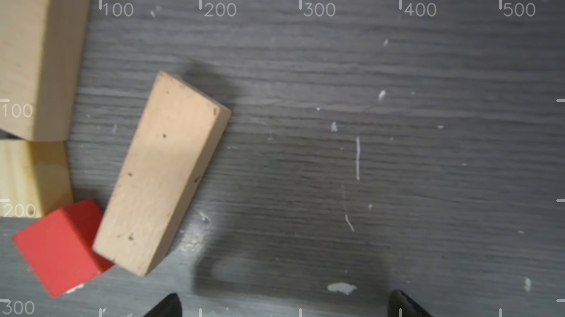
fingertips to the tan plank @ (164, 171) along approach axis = 1.0 centimeters
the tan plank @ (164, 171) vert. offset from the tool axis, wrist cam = 5.4 centimeters up
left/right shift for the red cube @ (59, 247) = 9.5 centimeters to the left
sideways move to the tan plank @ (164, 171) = 4.5 centimeters to the left
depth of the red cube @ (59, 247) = 8.8 centimeters
